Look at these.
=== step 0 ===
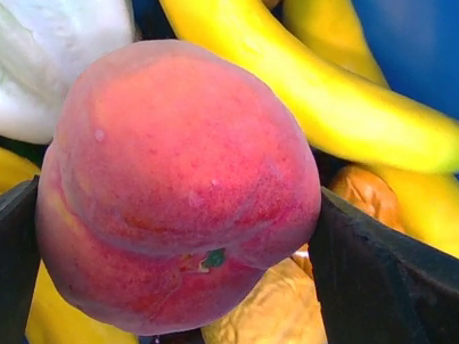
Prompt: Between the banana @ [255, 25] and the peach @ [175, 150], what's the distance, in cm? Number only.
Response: 8.8

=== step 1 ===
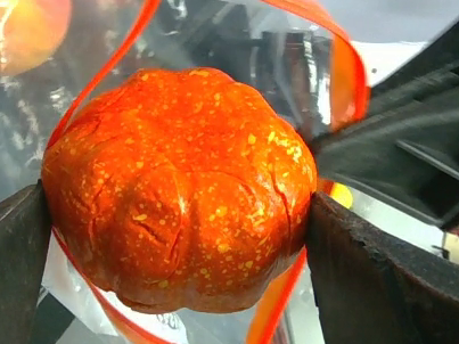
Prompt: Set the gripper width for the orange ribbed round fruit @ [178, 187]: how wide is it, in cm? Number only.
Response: 6.9

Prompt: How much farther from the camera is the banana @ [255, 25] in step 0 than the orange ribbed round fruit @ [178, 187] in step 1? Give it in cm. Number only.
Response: 5.6

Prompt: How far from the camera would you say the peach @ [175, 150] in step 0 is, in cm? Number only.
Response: 10.0

